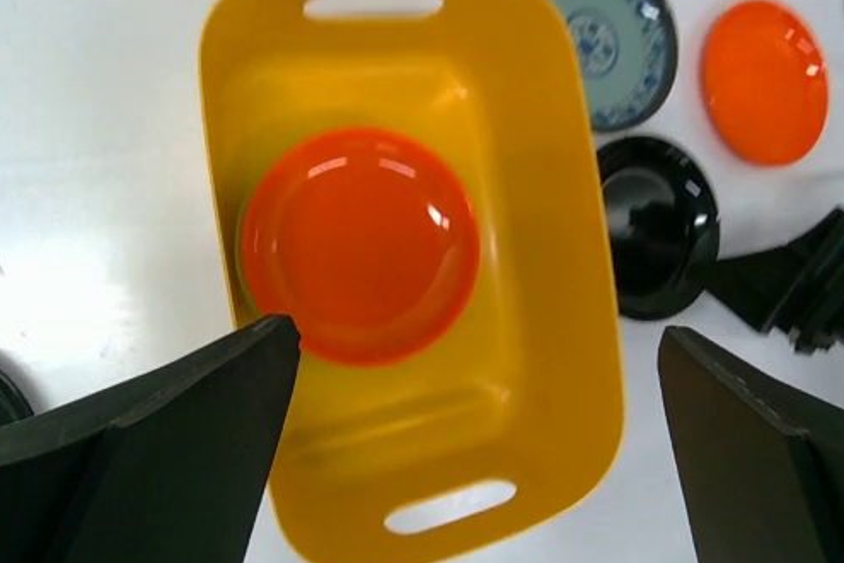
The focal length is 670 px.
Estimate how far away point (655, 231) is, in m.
0.553
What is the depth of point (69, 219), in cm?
37.8
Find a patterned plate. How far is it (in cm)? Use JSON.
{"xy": [609, 0], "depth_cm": 53.9}
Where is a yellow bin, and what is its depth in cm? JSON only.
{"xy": [514, 398], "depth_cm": 48.9}
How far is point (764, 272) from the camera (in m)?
0.471
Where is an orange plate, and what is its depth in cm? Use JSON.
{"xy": [764, 72], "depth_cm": 61.0}
